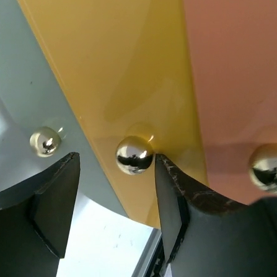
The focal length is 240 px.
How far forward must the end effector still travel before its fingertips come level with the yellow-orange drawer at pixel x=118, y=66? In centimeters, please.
Approximately 2 centimeters.
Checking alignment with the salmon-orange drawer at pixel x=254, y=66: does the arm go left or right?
For the salmon-orange drawer at pixel x=254, y=66, it's right.
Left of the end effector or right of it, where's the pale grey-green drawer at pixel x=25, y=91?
Easy: left.
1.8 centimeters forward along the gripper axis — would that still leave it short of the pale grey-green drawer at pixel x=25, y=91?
yes
